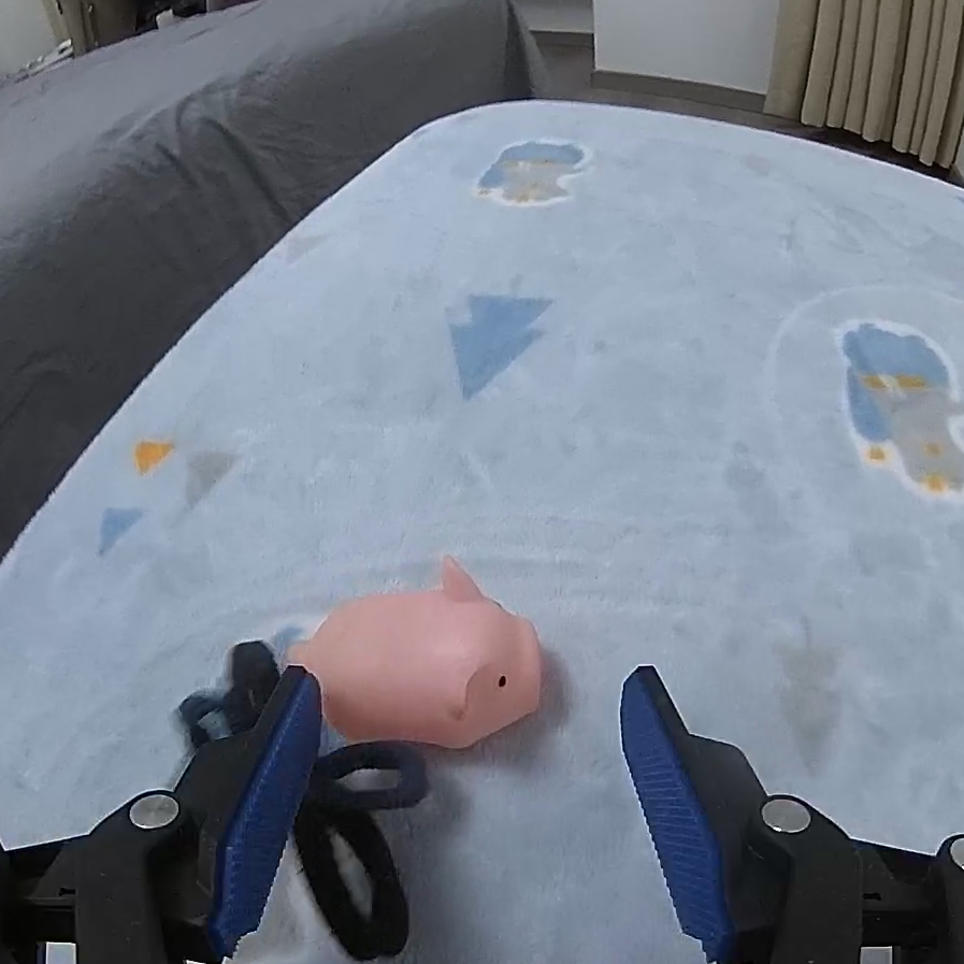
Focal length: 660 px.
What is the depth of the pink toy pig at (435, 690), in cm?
13.3
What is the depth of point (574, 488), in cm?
17.6
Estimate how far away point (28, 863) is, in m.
0.067
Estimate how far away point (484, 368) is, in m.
0.208
